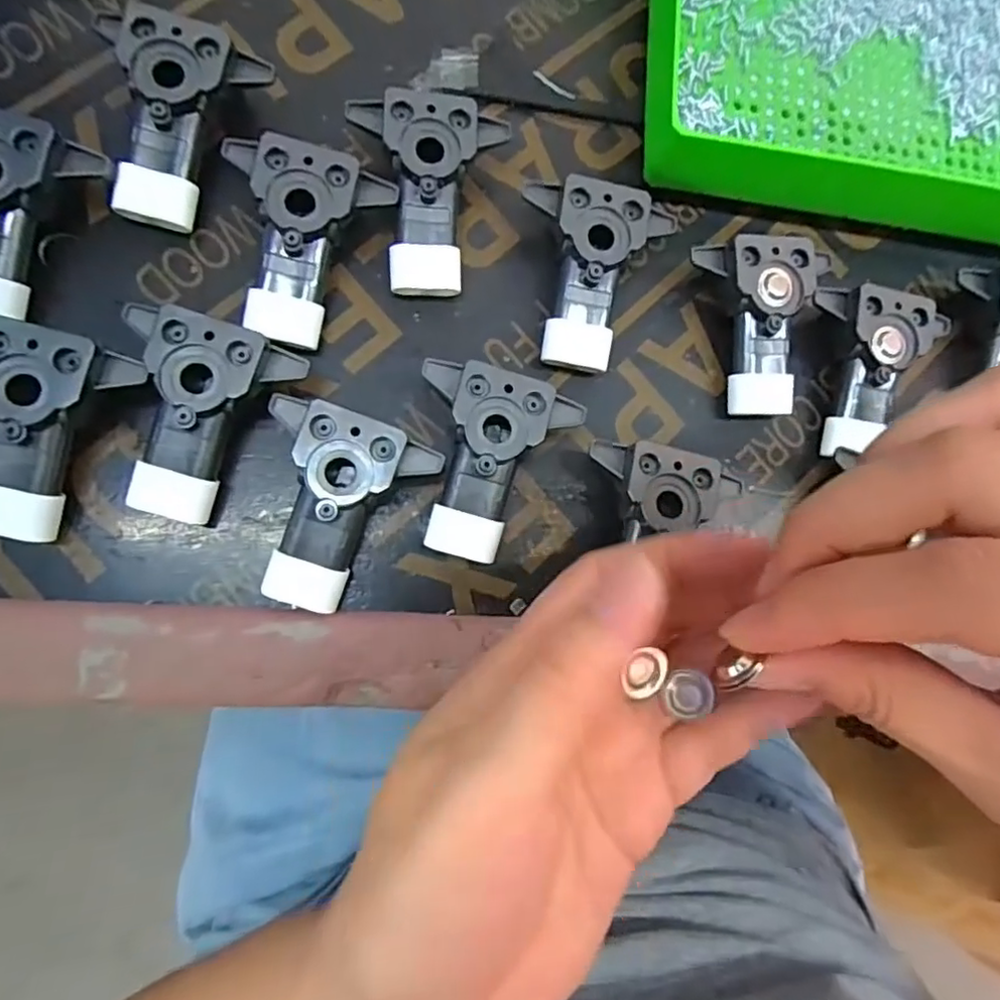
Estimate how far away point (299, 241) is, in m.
0.202
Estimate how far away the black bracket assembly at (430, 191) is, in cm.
22.7
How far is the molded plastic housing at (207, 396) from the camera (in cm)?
20.1
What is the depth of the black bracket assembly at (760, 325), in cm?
24.2
